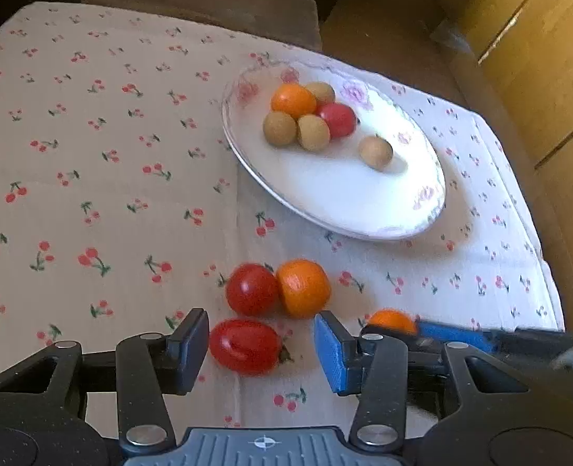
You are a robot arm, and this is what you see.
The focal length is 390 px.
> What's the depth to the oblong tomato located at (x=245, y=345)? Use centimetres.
18.3 centimetres
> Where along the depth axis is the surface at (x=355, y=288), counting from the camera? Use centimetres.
25.3 centimetres
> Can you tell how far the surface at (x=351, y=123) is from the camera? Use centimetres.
30.4 centimetres
